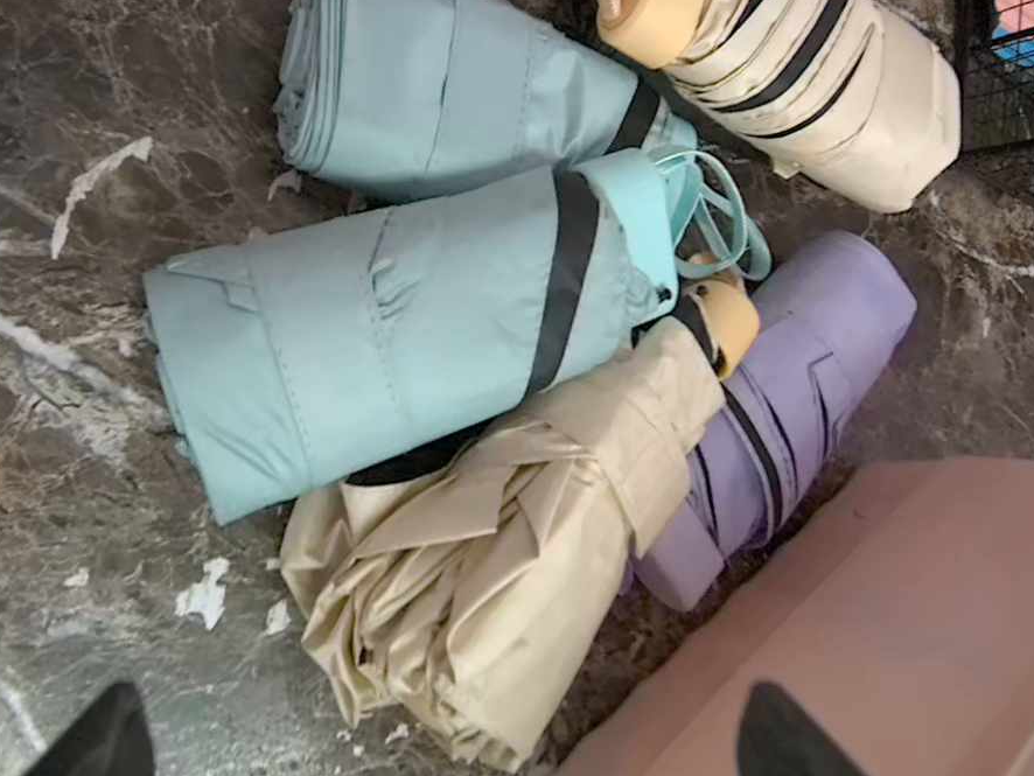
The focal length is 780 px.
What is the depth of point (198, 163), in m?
0.241
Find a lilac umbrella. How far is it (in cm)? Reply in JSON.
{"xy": [831, 303], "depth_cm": 31.3}
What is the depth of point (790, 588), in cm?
31.4
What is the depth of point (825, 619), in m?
0.283
